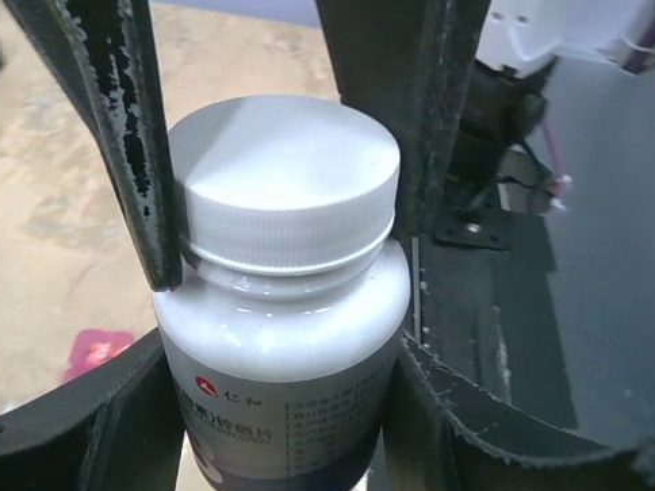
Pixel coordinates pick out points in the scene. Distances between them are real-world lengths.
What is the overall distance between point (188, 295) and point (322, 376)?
0.027 metres

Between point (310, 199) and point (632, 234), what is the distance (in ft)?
1.743

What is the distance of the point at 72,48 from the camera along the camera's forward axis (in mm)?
61

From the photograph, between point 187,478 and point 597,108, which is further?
point 597,108

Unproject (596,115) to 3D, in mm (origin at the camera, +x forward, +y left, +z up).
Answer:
(631, -320, 155)

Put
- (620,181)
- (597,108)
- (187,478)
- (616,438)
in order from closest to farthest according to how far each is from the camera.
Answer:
(187,478)
(616,438)
(620,181)
(597,108)

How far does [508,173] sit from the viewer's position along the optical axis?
1.777ft

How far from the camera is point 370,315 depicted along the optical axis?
91 mm

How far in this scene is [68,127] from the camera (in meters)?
0.507

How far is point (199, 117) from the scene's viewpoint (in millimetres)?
93

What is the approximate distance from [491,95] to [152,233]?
386mm

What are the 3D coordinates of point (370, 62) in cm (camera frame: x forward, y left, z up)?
(8.4, -0.7, 2.9)

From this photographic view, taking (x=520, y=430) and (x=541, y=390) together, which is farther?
(x=541, y=390)

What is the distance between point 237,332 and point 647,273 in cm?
50.5

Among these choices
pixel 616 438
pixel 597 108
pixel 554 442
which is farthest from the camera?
pixel 597 108

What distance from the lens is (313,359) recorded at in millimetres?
87

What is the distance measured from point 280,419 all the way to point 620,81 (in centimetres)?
74.6

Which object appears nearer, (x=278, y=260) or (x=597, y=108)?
(x=278, y=260)

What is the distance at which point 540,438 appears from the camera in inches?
2.81

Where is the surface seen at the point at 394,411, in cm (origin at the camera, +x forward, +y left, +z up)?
(11.3, -1.4, -3.5)

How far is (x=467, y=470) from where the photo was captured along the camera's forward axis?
6.2 cm

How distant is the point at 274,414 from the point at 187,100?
0.515 meters

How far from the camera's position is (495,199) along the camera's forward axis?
1.683ft
